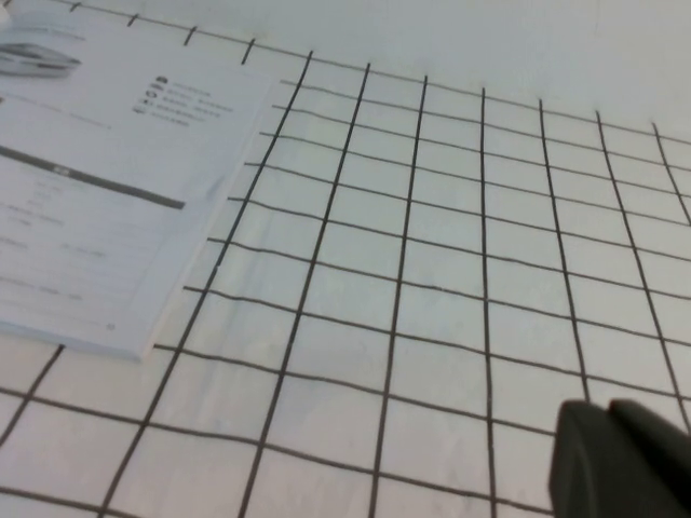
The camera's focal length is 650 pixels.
What's the depth to the surface at x=663, y=145? Answer in centimeters. Answer in a sentence. Looking through the camera, the surface at x=663, y=145 is about 52.9 cm away.
how far away is the surface at x=592, y=174 from the camera in this shot
Answer in centimeters. Answer in a sentence. Looking through the camera, the surface at x=592, y=174 is about 47.9 cm away.
The surface at x=364, y=460 is how far from the camera? Answer in centimeters. Answer in a sentence. The distance from the camera to the surface at x=364, y=460 comes out to 27.6 cm.
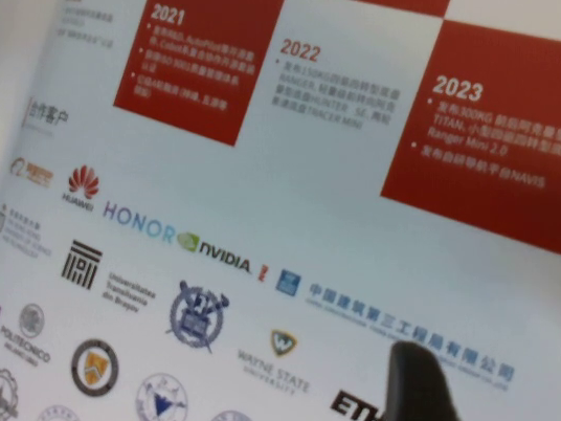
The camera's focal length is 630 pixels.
What's the depth to the surface at x=144, y=313? Answer in centimeters. Answer in a sentence. Looking through the camera, the surface at x=144, y=313 is about 19.4 cm away.
how far away is the surface at x=188, y=307 from the camera in this shot
Answer in centimeters. Answer in a sentence. Looking through the camera, the surface at x=188, y=307 is about 18.8 cm away.
The surface at x=546, y=164 is how far from the camera? Answer in centimeters. Answer in a sentence. The distance from the camera to the surface at x=546, y=164 comes out to 15.3 cm.
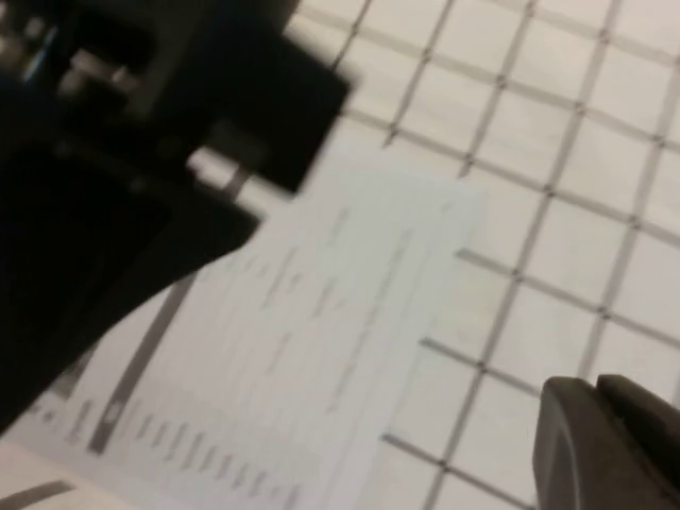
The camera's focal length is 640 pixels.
What's the depth to the surface at x=581, y=265? Answer in centimeters. Answer in a sentence. Looking through the camera, the surface at x=581, y=265 is about 29.9 cm away.
how far away is the surface at x=457, y=209 from the camera in this shot
Answer in centimeters. Answer in a sentence. Looking through the camera, the surface at x=457, y=209 is about 30.7 cm away.
The surface at x=611, y=447 is how far from the camera? Answer in centimeters. Answer in a sentence. The distance from the camera to the surface at x=611, y=447 comes out to 8.7 cm.
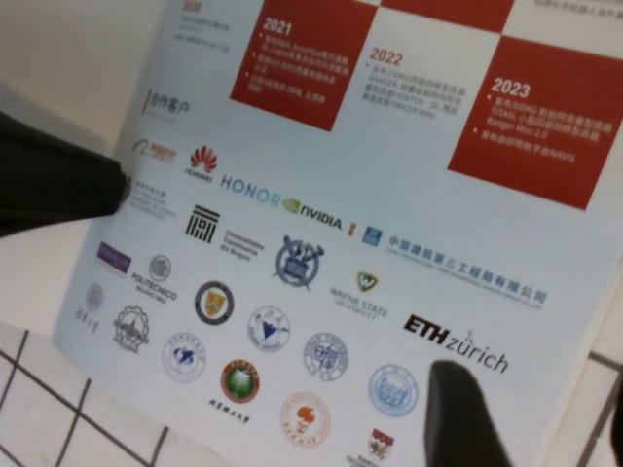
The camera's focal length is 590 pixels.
What's the depth to the surface at x=591, y=439? Answer in centimeters. Answer in a sentence. Looking through the camera, the surface at x=591, y=439 is about 17.9 cm away.
how far away is the surface at x=381, y=189 from the camera in this shot
Answer in centimeters. Answer in a sentence. Looking through the camera, the surface at x=381, y=189 is about 21.3 cm away.
The surface at x=144, y=202 is how far from the camera? Answer in centimeters. Answer in a sentence. The distance from the camera to the surface at x=144, y=202 comes out to 25.5 cm.
